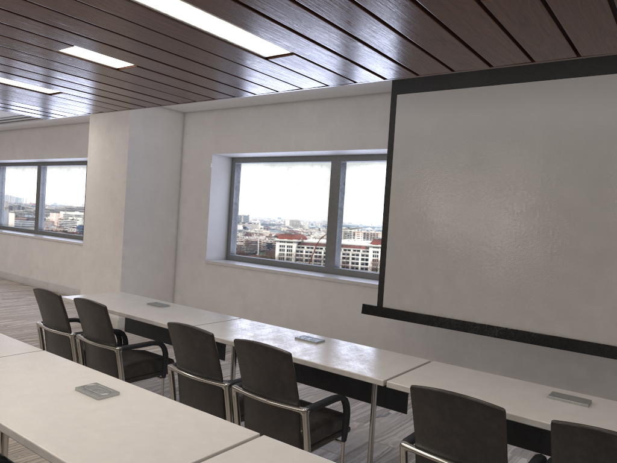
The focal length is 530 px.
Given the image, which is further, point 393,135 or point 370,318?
point 370,318

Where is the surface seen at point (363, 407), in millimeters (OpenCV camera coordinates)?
(461, 1484, 4521)

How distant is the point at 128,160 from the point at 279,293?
8.46 feet

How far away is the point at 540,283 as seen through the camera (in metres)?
4.06

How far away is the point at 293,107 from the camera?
20.8 feet

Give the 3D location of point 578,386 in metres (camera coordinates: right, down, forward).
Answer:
(2.26, 1.29, 4.47)

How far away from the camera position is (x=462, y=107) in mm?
4454

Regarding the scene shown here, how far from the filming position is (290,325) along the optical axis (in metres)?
6.29

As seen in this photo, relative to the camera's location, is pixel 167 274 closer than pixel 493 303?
No

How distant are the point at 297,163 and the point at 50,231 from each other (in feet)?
19.9

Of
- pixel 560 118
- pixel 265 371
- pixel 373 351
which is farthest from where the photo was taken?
pixel 560 118

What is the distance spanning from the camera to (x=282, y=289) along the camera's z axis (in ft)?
20.9

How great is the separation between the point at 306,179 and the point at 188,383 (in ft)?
13.2

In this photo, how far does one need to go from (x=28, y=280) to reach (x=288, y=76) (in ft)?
27.7

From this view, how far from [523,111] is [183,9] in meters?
2.83

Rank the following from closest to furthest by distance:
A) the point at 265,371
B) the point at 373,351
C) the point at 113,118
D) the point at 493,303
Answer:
the point at 265,371, the point at 373,351, the point at 493,303, the point at 113,118

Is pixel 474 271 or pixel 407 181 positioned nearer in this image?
pixel 474 271

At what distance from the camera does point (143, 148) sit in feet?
22.9

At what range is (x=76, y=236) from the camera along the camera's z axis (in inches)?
383

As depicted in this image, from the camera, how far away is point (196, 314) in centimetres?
403

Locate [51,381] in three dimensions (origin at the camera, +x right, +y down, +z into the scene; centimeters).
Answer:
(-112, 65, 232)

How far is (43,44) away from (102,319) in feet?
5.60

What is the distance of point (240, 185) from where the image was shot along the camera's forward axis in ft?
24.3
